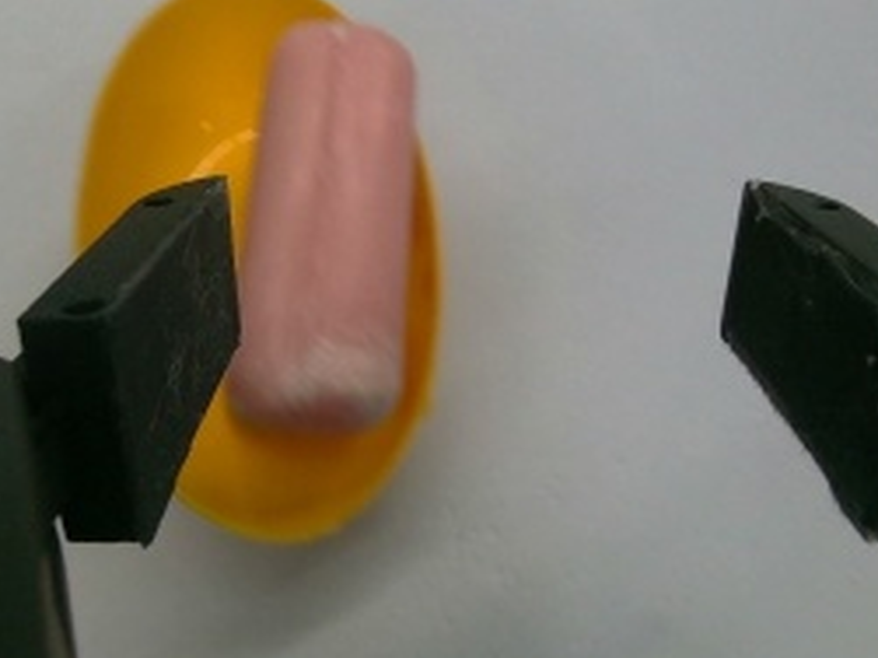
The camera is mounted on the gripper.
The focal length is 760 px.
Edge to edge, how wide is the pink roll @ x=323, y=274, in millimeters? 30 millimeters
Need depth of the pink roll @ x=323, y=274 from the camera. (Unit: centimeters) 14 centimeters
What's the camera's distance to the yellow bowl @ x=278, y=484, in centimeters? 14 centimeters
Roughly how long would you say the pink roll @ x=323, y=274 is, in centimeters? 8 centimeters
